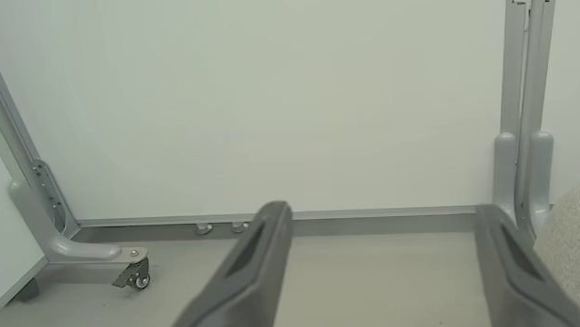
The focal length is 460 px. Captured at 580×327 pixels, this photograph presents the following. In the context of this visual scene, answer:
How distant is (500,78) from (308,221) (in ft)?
1.659

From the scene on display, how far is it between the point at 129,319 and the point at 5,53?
0.560m

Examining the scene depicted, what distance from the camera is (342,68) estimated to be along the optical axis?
82.3 cm

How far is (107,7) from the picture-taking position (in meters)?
0.871

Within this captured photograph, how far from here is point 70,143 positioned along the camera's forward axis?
1031mm

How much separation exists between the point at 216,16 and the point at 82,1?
242 mm

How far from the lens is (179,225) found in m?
1.115

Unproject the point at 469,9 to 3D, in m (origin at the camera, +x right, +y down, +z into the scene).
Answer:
(0.296, -0.254, 0.727)

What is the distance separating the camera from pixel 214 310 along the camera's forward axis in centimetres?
8.2

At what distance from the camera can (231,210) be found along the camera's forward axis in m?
1.027

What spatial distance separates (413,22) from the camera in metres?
0.757

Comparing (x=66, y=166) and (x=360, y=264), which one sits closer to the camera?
(x=360, y=264)

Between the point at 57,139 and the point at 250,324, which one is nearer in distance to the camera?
the point at 250,324

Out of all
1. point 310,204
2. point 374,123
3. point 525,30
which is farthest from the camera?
point 310,204

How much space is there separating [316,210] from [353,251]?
11.5 cm

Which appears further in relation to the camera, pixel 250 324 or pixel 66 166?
pixel 66 166

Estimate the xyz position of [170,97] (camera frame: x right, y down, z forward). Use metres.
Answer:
(-0.224, -0.126, 0.929)

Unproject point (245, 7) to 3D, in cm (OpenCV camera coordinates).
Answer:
(-7.3, -26.6, 81.4)

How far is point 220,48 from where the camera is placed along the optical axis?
0.859 m

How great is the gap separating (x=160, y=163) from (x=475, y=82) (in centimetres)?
64.8

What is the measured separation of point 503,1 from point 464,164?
0.999 ft

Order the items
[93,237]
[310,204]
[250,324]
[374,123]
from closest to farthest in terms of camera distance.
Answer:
[250,324] < [374,123] < [310,204] < [93,237]

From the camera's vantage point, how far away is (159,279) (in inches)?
39.94
